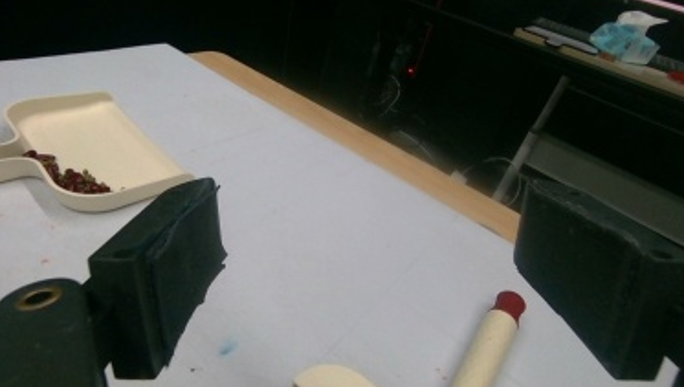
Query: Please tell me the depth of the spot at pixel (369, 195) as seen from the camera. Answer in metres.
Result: 0.410 m
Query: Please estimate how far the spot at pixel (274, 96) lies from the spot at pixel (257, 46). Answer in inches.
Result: 34.8 in
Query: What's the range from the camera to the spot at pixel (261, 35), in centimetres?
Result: 136.0 cm
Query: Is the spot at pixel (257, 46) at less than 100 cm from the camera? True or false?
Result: false
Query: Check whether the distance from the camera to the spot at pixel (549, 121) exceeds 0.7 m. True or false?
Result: true
